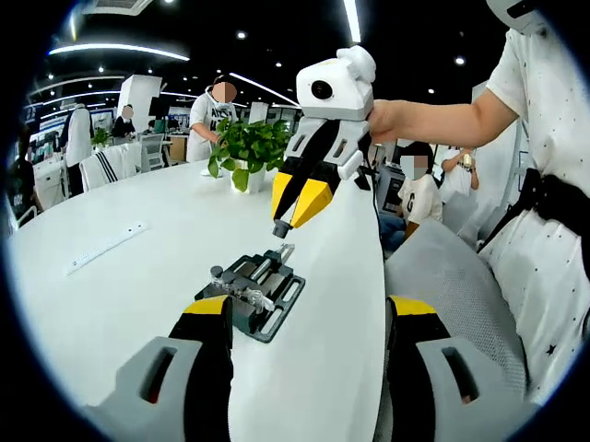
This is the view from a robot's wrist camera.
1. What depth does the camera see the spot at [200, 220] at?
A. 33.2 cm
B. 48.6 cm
B. 48.6 cm
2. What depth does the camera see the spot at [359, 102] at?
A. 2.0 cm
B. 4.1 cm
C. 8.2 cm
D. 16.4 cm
D. 16.4 cm
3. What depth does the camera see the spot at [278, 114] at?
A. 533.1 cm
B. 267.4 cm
A. 533.1 cm
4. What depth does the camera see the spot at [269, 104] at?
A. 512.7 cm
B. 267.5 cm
A. 512.7 cm
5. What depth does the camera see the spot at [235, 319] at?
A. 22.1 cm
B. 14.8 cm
A. 22.1 cm
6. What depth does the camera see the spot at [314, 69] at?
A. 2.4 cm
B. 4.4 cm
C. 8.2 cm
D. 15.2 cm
D. 15.2 cm
